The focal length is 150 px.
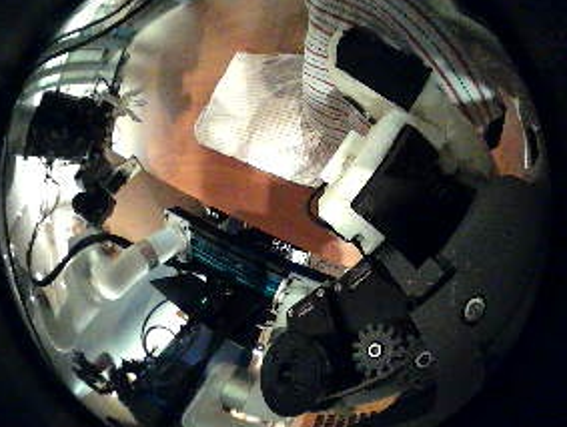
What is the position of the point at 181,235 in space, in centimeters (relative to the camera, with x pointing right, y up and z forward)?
(-33.6, -7.9, 43.6)

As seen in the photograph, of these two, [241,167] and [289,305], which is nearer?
[241,167]

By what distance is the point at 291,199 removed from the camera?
0.258m

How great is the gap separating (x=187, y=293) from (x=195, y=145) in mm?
470

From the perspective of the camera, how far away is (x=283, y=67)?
0.164 meters

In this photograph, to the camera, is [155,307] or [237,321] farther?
[155,307]

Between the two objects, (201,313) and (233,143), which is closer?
(233,143)

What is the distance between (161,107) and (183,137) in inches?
5.54

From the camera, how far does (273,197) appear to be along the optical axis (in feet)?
0.873

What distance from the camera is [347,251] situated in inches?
10.37

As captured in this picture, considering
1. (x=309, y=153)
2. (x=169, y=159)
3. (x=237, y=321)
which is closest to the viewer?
(x=309, y=153)

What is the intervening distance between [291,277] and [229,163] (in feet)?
1.025

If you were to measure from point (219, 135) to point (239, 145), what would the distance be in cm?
4.5

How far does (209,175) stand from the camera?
0.288 m

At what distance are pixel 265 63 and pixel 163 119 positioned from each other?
303 mm

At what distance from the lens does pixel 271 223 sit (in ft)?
0.938

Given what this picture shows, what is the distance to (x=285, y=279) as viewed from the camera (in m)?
0.389

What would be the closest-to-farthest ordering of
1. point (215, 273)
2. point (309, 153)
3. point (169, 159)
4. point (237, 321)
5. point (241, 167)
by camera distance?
1. point (309, 153)
2. point (241, 167)
3. point (169, 159)
4. point (237, 321)
5. point (215, 273)

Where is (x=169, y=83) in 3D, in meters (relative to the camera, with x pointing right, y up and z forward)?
(-0.288, 0.328, 0.231)

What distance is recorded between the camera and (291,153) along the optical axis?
0.215 m

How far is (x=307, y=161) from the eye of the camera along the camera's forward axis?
8.46 inches

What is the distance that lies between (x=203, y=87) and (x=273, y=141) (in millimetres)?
210

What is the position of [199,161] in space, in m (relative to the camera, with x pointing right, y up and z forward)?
(-0.180, 0.110, 0.283)
